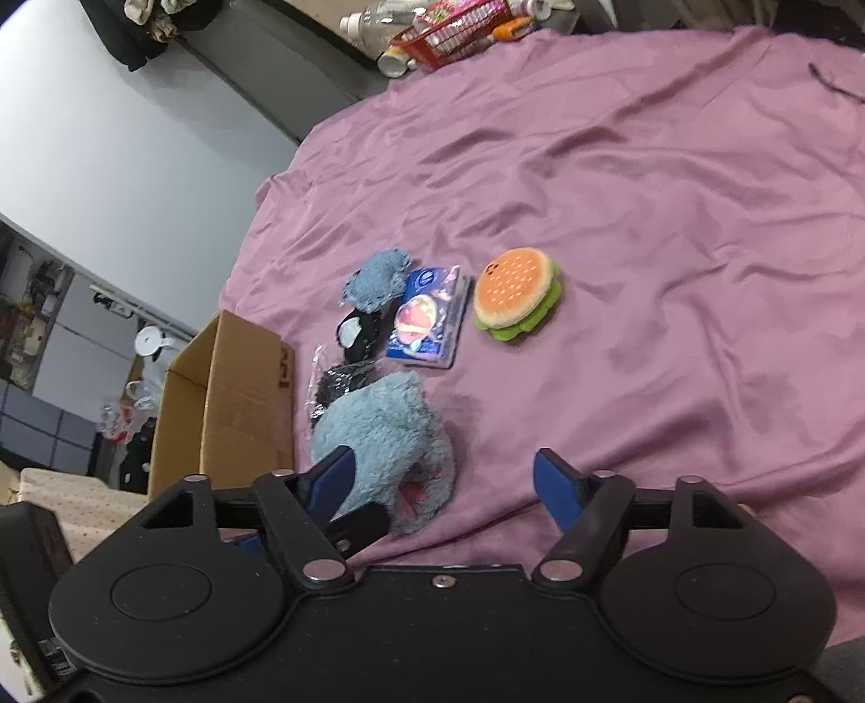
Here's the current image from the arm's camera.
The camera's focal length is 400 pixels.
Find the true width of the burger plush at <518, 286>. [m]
Just about 0.061 m.
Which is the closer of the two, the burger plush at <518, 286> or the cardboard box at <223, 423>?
Closer: the burger plush
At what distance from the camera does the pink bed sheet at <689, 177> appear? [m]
The depth is 0.229 m.
